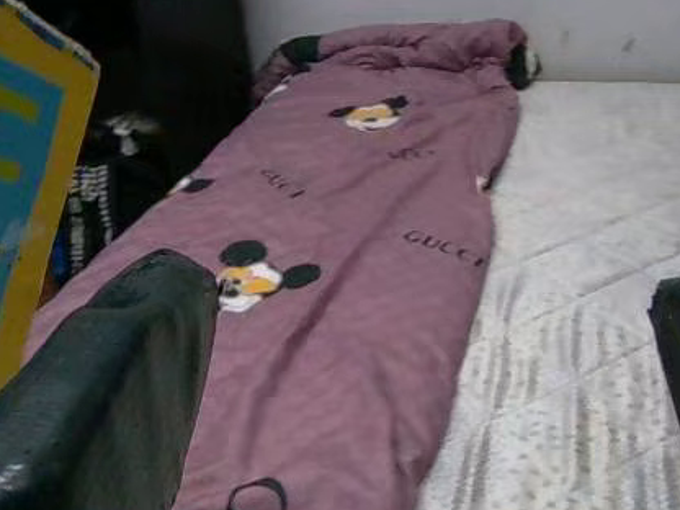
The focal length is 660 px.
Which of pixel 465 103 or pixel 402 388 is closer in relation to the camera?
pixel 402 388

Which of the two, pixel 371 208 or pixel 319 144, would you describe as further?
pixel 319 144

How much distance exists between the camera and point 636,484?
1.625 ft

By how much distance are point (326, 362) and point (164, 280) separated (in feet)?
1.75

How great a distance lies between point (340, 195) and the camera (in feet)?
2.98

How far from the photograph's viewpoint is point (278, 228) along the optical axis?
0.86 metres

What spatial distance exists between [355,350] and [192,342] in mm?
535

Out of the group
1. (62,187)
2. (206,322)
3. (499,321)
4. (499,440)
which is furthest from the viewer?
(499,321)

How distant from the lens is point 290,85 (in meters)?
1.29

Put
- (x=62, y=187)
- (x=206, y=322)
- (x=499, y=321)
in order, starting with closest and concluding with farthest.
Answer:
(x=206, y=322) → (x=62, y=187) → (x=499, y=321)

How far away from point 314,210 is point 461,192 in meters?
0.20

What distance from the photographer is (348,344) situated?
0.63 m

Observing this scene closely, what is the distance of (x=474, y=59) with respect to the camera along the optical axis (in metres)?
1.23

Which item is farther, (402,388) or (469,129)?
(469,129)

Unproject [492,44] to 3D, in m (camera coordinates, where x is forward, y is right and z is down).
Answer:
(1.204, 0.280, -0.385)

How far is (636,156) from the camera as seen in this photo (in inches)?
38.42

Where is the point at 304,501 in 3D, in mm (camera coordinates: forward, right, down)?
(477, -25, 176)

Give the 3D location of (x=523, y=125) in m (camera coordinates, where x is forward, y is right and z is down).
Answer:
(1.119, 0.314, -0.222)

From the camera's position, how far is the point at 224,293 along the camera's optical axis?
74.8cm

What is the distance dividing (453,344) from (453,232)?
19.5 centimetres

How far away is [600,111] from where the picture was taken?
114.0 cm

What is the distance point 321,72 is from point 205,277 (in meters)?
1.26

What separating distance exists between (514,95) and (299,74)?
42.9 cm
